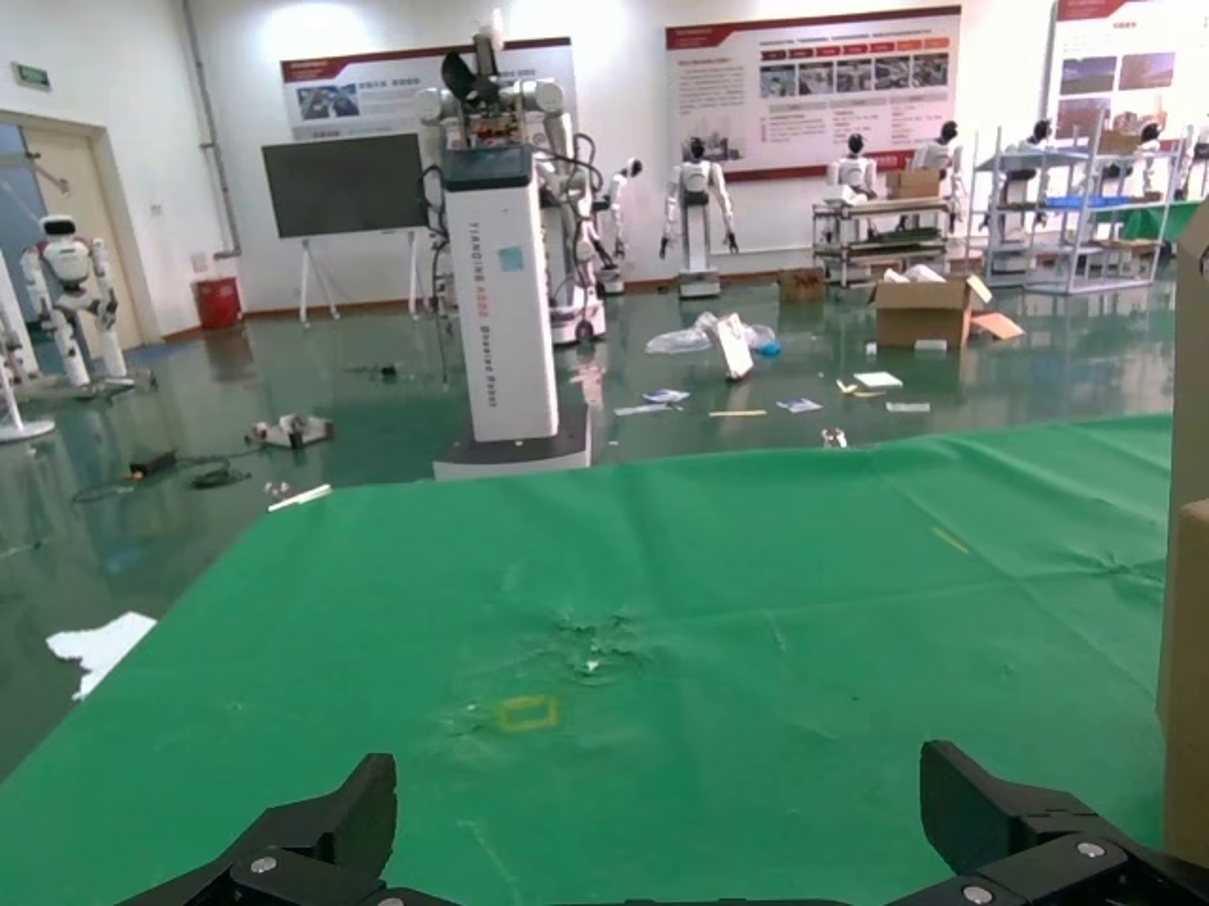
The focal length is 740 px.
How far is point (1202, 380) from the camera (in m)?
0.30
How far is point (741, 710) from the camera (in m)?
0.43
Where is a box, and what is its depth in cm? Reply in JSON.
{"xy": [903, 184], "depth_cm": 560.9}
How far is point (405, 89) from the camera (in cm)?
600.8
